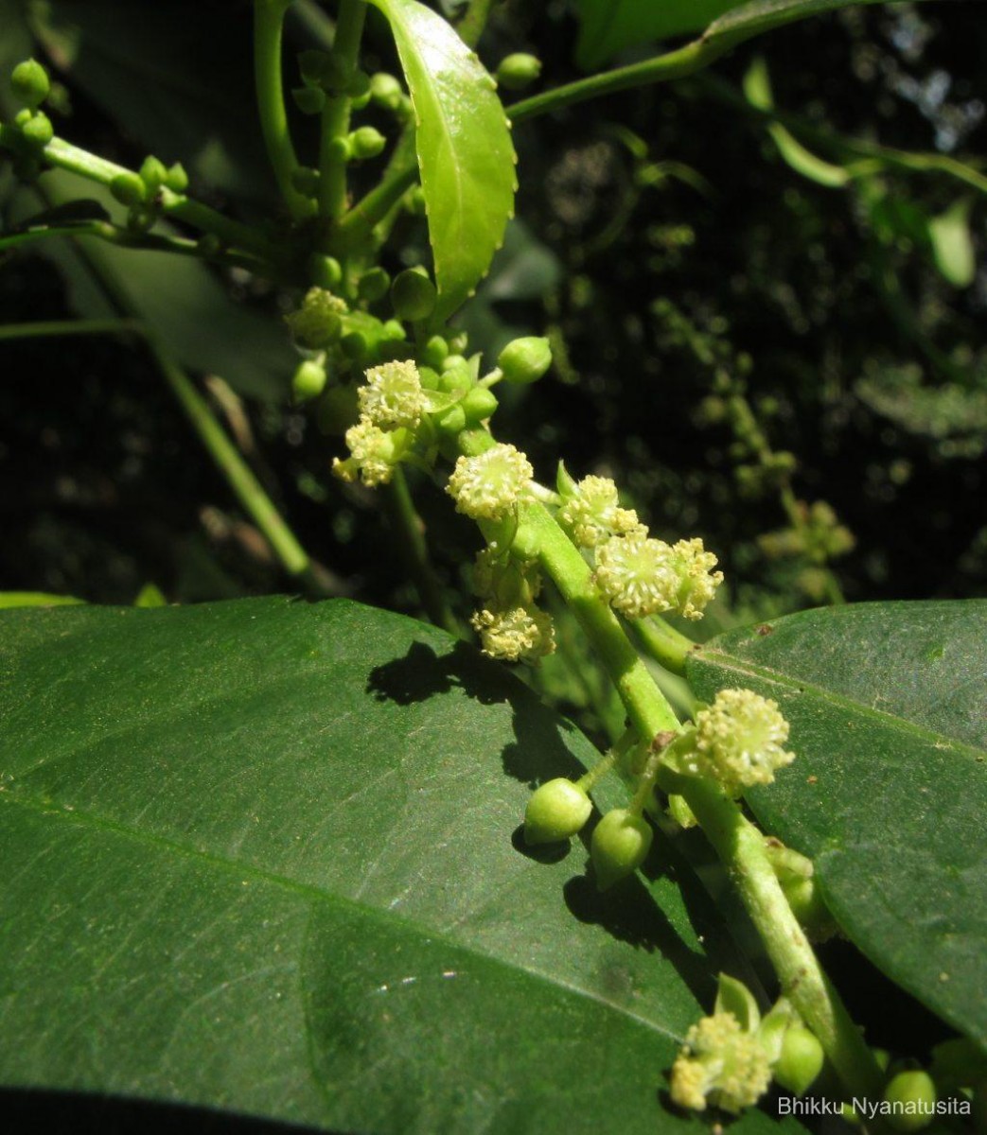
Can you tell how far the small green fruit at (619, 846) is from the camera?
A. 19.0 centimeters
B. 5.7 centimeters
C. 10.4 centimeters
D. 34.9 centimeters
C
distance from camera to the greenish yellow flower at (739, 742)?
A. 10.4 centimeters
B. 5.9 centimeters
A
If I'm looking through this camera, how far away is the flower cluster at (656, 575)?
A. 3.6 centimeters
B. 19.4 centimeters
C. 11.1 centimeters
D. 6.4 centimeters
C
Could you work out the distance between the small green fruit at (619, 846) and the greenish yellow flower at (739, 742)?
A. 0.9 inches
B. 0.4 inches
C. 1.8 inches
B
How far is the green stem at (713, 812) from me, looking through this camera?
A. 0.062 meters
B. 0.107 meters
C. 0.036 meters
B
